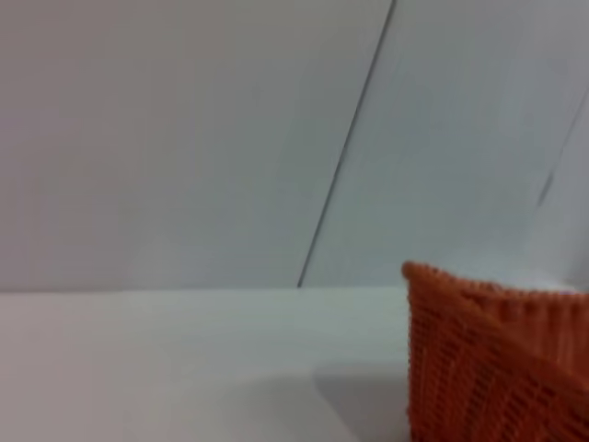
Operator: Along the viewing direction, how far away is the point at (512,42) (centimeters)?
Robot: It's 55.6cm away.
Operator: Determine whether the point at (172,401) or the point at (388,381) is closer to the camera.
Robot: Looks like the point at (172,401).
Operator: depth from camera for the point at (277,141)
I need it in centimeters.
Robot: 49.0cm, roughly.
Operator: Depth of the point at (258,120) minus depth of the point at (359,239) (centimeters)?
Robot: Around -11.4cm, I think.
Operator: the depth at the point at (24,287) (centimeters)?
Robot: 44.8cm.
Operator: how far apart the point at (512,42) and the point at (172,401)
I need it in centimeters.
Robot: Straight line: 45.5cm.
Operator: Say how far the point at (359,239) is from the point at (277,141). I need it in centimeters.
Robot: Roughly 15.6cm.
